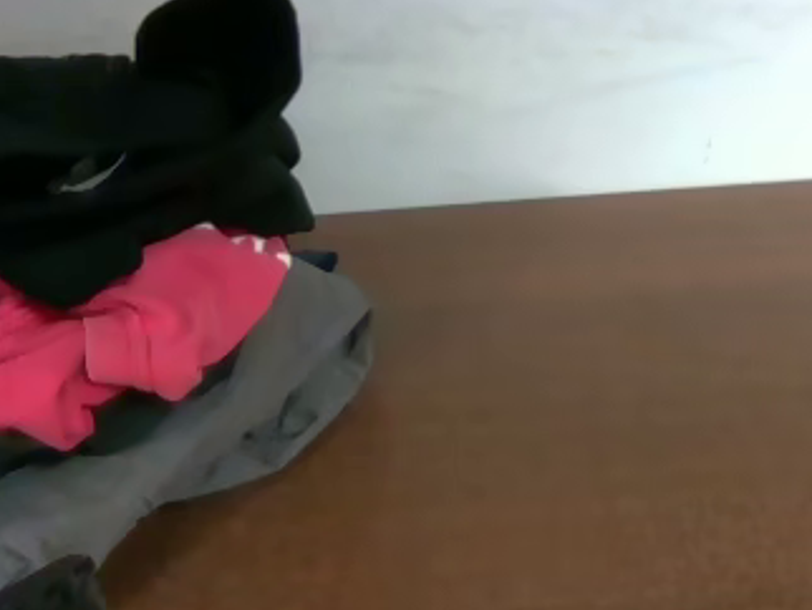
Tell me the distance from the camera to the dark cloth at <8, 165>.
That's 30.5 centimetres.
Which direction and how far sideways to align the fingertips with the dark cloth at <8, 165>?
I'd say 18.8 centimetres left.
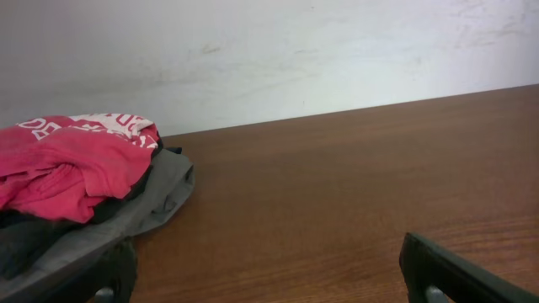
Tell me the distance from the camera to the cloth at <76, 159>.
That's 29.1 centimetres.
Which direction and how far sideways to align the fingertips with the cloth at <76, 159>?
I'd say 20.8 centimetres left.
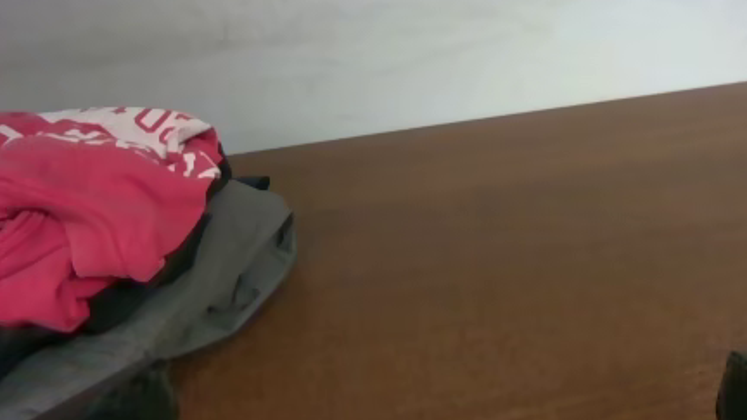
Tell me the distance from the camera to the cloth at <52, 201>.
That's 29.1 centimetres.
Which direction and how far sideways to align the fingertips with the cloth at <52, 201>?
I'd say 20.8 centimetres left.
